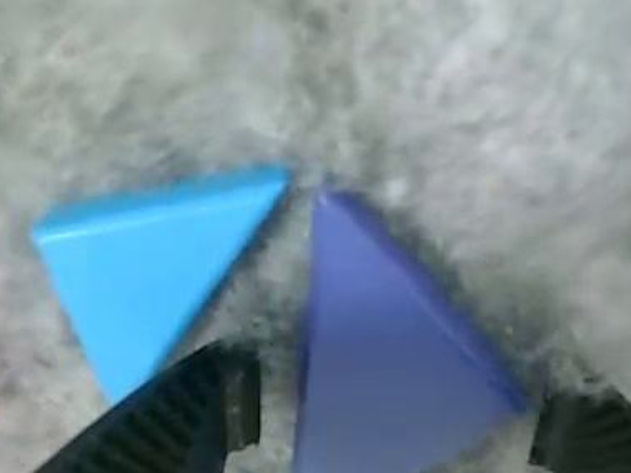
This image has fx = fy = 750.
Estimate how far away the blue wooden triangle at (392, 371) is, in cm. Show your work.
Real size ≈ 3.2 cm
Opposite edges: (306, 364), (516, 383)
Apparent size = √((516 - 306)² + (383 - 364)²) = 211 px
Distance from the camera = focal length × real size / apparent size = 750 × 3.2 / 211 = 11.4 cm
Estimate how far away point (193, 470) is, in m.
0.096
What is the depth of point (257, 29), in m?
0.092
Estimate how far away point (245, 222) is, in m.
0.098
